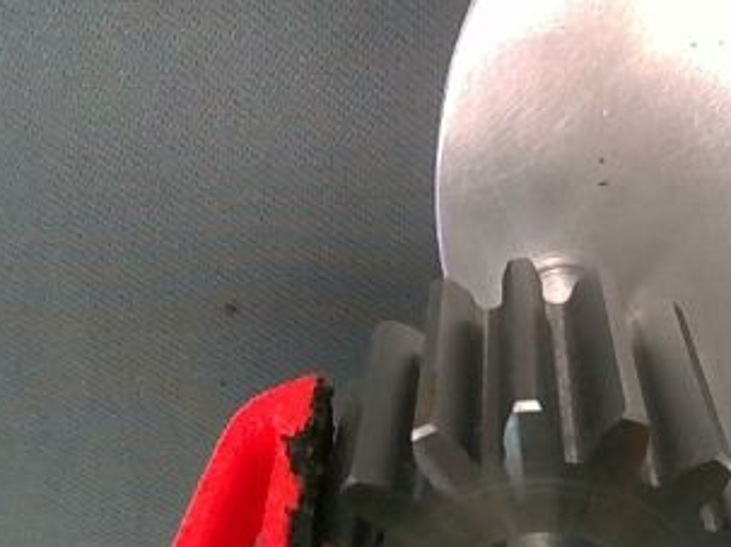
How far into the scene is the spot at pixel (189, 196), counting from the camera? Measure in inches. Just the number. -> 5.3
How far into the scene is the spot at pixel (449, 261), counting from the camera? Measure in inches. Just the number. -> 5.1
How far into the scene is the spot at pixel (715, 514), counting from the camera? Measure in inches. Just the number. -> 3.2
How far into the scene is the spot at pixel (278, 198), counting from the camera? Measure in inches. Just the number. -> 5.3
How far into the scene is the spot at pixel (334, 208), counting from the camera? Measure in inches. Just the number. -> 5.3
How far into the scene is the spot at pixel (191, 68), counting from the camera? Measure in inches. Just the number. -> 5.0
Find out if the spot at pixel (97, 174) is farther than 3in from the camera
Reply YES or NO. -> YES
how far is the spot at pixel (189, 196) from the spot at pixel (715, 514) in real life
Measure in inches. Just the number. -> 3.3
